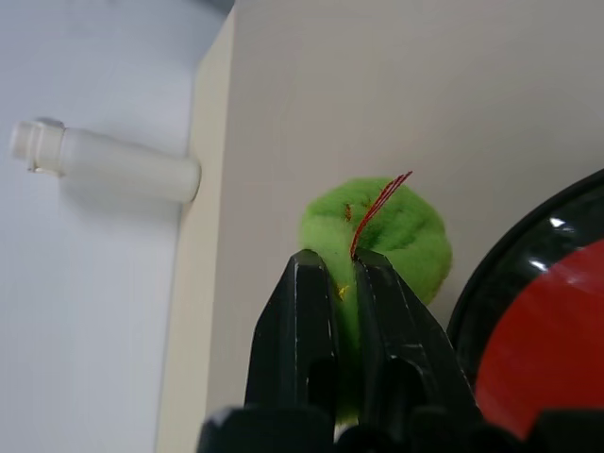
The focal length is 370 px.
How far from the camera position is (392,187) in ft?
0.34

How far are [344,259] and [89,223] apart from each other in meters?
0.53

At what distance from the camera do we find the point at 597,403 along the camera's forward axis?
0.12m

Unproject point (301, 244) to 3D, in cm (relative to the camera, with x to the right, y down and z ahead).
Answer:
(0.0, 0.4, 9.8)

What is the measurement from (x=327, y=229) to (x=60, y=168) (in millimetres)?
512

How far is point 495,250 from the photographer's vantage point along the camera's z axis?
0.475 ft

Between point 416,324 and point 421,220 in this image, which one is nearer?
point 416,324

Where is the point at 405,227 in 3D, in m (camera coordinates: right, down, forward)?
(0.029, 0.000, 0.104)

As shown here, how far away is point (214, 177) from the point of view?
0.51 m

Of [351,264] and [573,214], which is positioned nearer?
[351,264]

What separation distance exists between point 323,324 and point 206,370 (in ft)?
1.28

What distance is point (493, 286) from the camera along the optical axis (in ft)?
0.47

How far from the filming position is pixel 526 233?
13.8cm

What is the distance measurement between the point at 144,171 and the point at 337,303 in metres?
0.51

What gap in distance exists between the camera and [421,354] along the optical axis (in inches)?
2.43

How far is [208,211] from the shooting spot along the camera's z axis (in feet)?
1.66

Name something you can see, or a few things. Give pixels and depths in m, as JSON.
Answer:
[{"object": "green charm", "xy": [402, 232], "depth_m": 0.103}]

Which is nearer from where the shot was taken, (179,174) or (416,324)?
(416,324)
